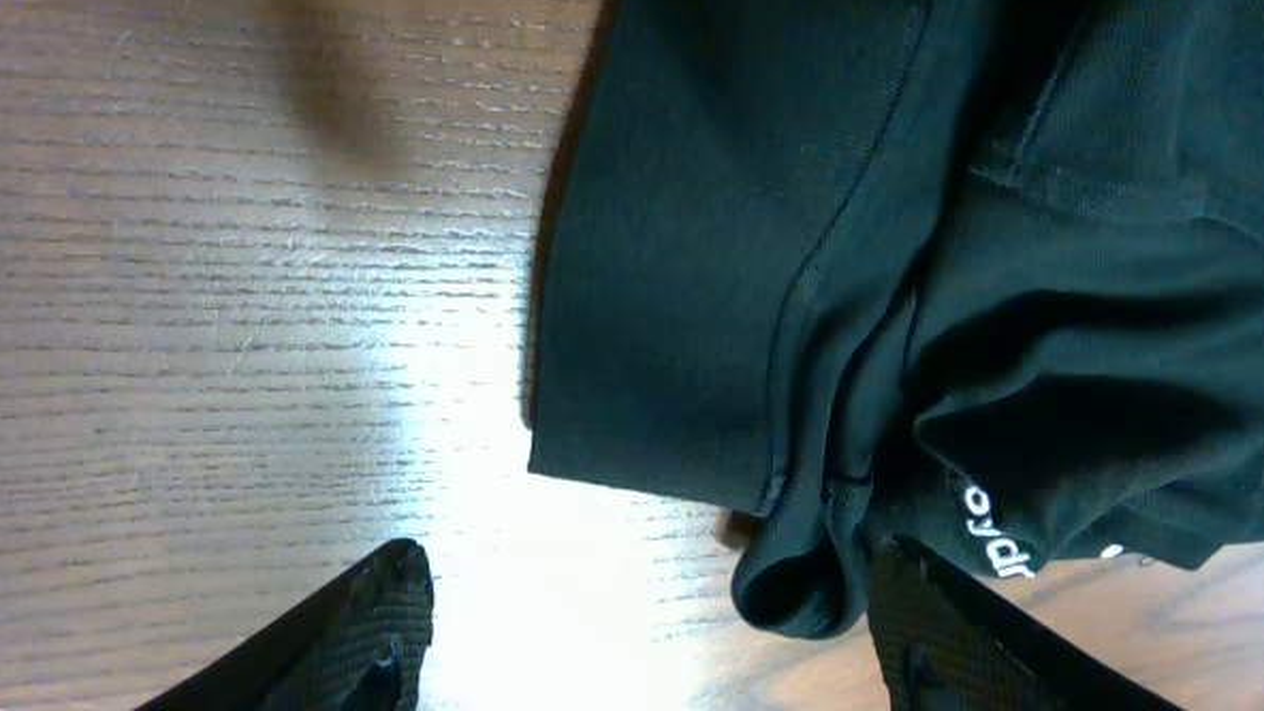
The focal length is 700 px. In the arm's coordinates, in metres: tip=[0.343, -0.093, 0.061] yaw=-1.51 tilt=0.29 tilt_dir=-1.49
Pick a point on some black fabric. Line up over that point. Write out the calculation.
Black fabric: pixel (938, 282)
Going straight down, the gripper lands at: (561, 349)
Gap right in the image ≈ 0.083 m
Gap up in the image ≈ 0.014 m
Image right, in the arm's axes = (cos(yaw), sin(yaw)) = (cos(-1.51), sin(-1.51)) = (0.061, -0.998)
Image up, in the arm's axes = (-sin(yaw), cos(yaw)) = (0.998, 0.061)
Move = gap right × image right + gap up × image up = 0.083 × (0.061, -0.998) + 0.014 × (0.998, 0.061) = (0.019, -0.082) m
Target = tip + move = (0.343, -0.093) + (0.019, -0.082) = (0.362, -0.175) m
Length of the move = √(0.019² + (-0.082)²) = 0.084 m
Lined up to begin with (within 0.02 m)? 0.084 ≥ 0.02, so no
